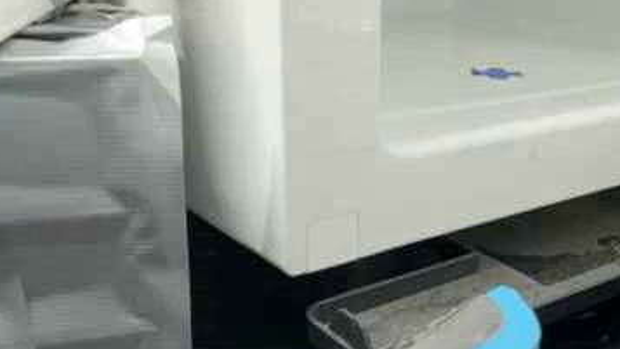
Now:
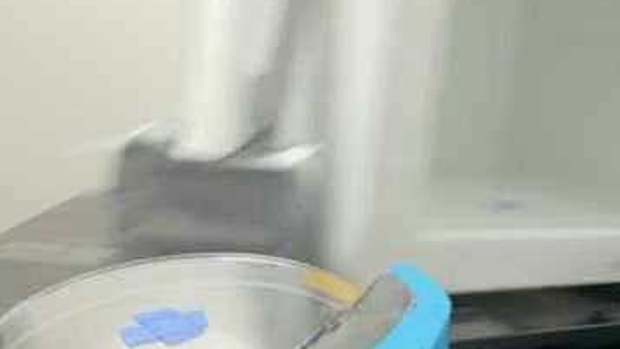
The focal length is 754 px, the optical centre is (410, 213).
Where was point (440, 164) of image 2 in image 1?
[386, 21]
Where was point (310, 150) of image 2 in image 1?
[162, 21]
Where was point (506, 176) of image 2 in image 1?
[476, 28]
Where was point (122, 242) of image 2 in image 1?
out of view
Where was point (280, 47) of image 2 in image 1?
out of view
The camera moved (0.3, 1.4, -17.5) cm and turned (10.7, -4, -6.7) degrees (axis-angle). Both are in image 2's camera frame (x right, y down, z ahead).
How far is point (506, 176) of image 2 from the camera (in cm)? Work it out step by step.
Same point in image 1: (476, 28)
Lens distortion: small
With the camera's turn undone = (476, 28) rotated by (-10.7, 4, 6.7) degrees = (540, 183)
Parallax in x = 540 - 506 = 34 px
Pixels from centre = 540 - 410 = 130 px
Depth = (focal length * move right - pixels from centre * move ahead) / parallax = (754 * 0.3 - 130 * (-17.5)) / 34 = (226.2 - (-2275)) / 34 = 2501.2 / 34 = 73.6 cm
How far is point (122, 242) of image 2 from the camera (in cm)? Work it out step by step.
Same point in image 1: out of view, so can't triangulate
Depth ≈ 36.3 cm
